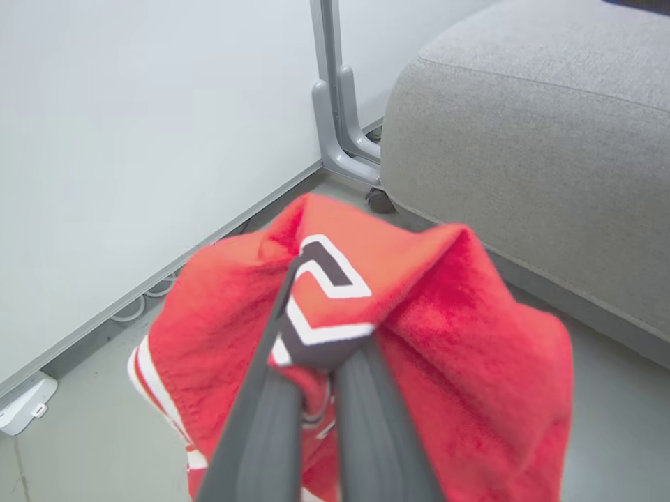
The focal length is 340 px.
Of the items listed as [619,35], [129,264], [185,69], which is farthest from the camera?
[129,264]

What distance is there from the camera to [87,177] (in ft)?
1.41

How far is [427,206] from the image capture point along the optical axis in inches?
20.47

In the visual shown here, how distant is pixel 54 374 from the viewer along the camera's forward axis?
1.819ft

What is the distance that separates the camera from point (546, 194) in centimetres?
37.4

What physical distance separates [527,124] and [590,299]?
0.715 feet

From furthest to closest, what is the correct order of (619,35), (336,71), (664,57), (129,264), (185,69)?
(336,71), (129,264), (185,69), (619,35), (664,57)

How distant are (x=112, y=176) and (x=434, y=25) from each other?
0.82 meters

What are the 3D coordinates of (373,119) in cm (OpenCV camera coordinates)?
(9.5, -32.7, 84.2)

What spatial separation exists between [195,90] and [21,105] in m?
0.21

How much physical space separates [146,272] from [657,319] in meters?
0.68

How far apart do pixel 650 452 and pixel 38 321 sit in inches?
31.42

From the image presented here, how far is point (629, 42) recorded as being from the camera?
1.069 ft

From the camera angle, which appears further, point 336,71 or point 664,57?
point 336,71

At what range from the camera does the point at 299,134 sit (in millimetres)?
672

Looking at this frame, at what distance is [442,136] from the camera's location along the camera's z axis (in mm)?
431

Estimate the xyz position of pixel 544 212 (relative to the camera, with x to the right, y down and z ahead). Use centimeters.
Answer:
(23.3, -4.4, 38.6)

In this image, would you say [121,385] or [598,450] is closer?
[598,450]

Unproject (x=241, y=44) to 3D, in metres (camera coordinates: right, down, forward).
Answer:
(-0.142, -0.312, 0.500)

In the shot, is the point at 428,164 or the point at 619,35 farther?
the point at 428,164

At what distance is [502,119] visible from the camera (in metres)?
0.37

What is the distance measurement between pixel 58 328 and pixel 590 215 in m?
0.70

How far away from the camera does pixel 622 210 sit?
1.074ft
